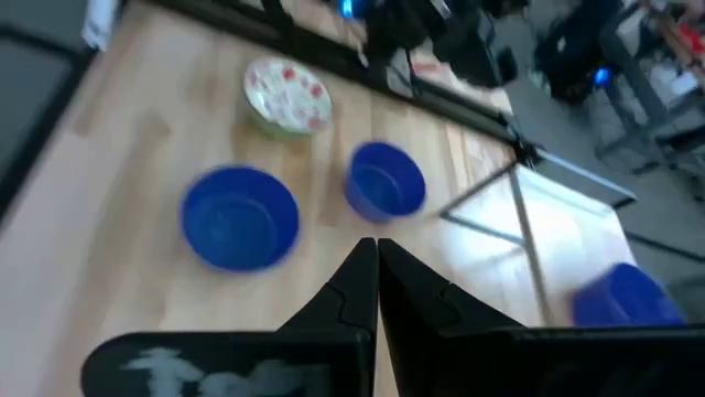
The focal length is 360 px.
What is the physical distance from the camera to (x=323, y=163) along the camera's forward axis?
49.9 centimetres

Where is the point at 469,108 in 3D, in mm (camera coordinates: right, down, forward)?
(245, -186, 729)

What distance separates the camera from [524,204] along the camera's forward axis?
1.365 ft

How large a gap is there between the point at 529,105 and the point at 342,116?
9.849ft

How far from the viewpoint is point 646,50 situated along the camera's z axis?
344.3 centimetres

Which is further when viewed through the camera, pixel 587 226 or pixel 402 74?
pixel 402 74

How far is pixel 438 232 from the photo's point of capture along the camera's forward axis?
21.19 inches

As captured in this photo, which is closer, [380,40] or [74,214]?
[74,214]

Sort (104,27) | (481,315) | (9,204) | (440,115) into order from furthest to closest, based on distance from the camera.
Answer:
(440,115) > (104,27) > (9,204) > (481,315)

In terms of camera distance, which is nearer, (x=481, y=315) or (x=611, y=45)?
(x=481, y=315)

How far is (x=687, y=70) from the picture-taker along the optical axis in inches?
115.34

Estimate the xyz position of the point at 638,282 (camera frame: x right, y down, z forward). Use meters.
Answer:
(0.307, 0.089, 0.374)

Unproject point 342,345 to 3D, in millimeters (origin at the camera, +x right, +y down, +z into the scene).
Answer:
(-1, 14, 33)

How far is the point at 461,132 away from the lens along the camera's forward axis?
697 mm

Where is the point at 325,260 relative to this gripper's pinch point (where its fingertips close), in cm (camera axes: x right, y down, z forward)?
(-4.1, 5.6, 32.0)

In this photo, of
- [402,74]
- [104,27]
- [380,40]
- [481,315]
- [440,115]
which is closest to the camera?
[481,315]

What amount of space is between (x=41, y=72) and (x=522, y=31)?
4.14 m

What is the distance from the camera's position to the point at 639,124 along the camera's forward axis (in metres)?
3.16

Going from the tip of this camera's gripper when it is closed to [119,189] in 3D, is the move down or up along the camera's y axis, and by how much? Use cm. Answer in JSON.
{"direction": "up", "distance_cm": 2.8}

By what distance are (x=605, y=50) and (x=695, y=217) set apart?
68.98 inches

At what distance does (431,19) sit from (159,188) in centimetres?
34.2

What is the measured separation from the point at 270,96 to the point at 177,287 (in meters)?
0.27

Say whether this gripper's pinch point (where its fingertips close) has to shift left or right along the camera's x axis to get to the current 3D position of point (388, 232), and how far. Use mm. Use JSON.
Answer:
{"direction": "right", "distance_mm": 41}

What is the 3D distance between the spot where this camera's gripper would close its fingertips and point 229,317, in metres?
0.29

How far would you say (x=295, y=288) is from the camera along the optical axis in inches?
15.54

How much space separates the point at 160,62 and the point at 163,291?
0.30 meters

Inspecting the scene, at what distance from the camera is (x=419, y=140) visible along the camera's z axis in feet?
2.05
